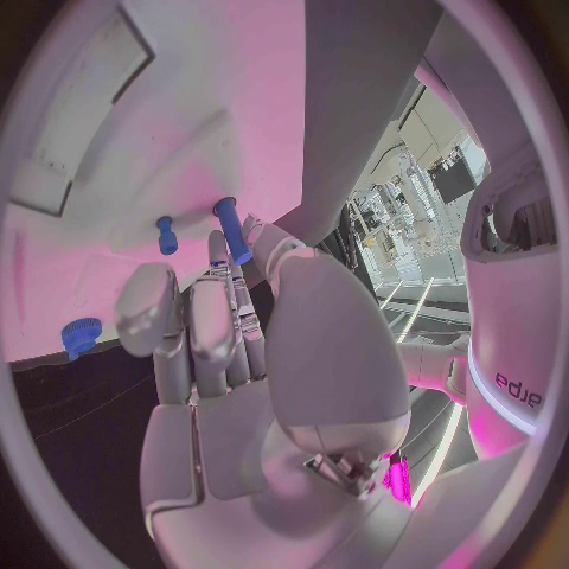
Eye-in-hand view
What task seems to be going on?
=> reaching for a blue peg
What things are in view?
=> robot hand, blue pegs, blue ridged part, pale board, robot body, light strips
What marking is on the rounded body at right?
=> It has dark lettering that appears flipped.
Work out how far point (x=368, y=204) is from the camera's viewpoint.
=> 2.945 metres
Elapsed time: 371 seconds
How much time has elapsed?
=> The elapsed time is 371 seconds.
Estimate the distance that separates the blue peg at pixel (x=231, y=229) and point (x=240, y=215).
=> 0.046 metres
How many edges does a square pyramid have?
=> A square pyramid has eight edges.
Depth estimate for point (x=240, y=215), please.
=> 0.156 metres
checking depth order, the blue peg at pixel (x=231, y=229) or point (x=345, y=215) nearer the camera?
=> The blue peg at pixel (x=231, y=229)
